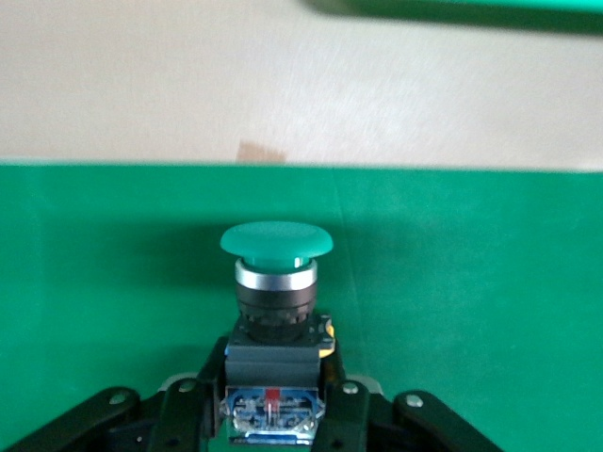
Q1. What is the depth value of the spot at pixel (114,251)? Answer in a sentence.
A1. It's 155 mm away.

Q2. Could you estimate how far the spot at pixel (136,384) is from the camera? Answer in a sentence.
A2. That's 162 mm.

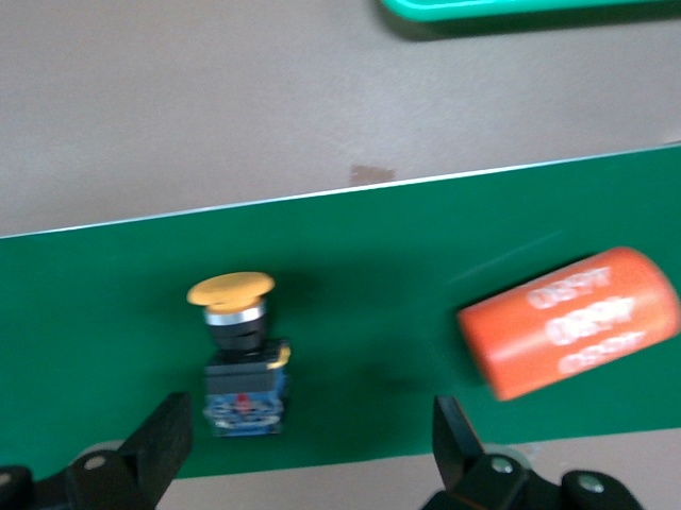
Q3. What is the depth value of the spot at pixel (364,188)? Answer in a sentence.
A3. It's 204 mm away.

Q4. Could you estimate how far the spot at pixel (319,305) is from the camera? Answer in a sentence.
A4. That's 212 mm.

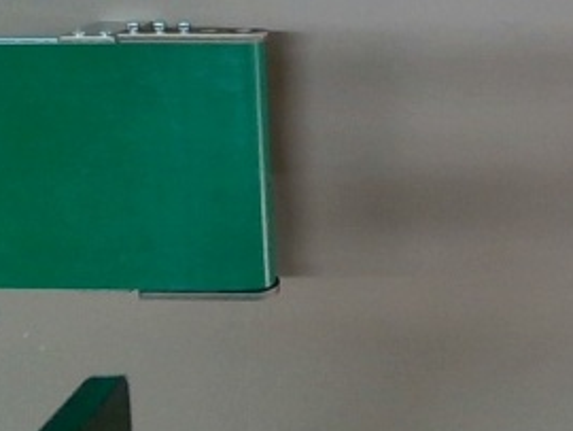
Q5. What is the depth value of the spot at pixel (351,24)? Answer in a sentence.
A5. It's 509 mm away.

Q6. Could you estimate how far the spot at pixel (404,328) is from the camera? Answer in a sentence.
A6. That's 581 mm.

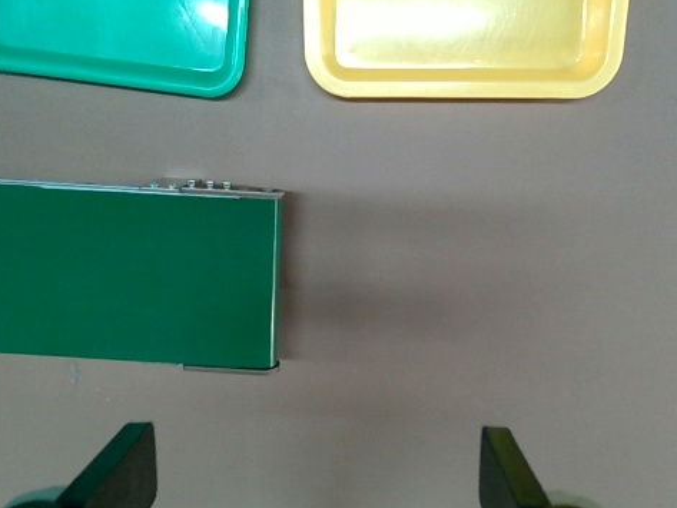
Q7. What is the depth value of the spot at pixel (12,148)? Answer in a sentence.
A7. It's 514 mm away.

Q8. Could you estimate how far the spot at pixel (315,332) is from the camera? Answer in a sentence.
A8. That's 548 mm.

